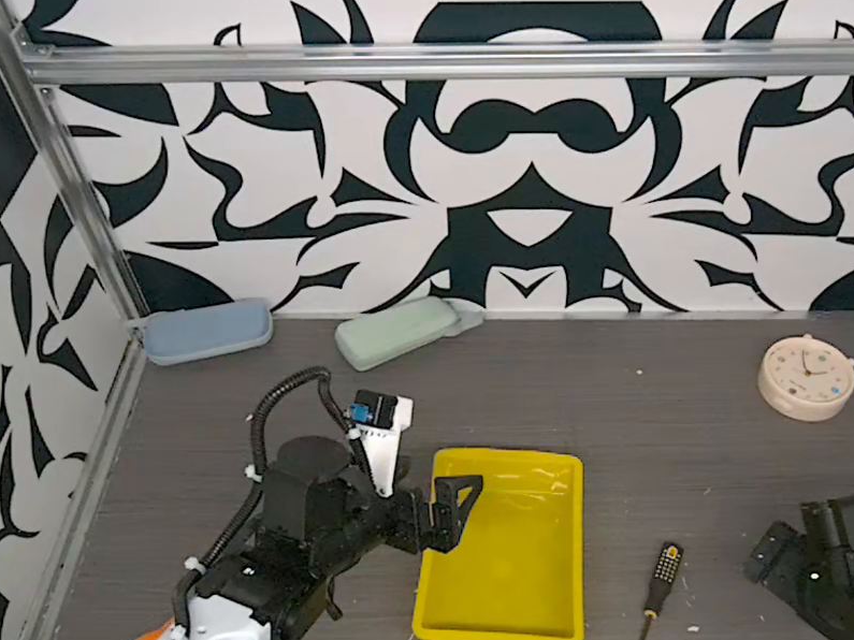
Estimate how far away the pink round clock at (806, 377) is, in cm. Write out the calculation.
Endpoints: (762, 355), (850, 399)
Actual span: about 12.9 cm
Span in pixels = sqrt((850 - 762)^2 + (399 - 355)^2) = 98 px
Focal length: about 810 px
Depth = focal length * actual span / span in pixels = 810 * 12.9 / 98 = 106.6 cm
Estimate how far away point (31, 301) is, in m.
1.007
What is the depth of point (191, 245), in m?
1.187
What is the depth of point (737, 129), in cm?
105.2
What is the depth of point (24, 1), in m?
0.908
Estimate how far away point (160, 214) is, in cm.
113.9
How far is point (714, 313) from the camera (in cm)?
126.8
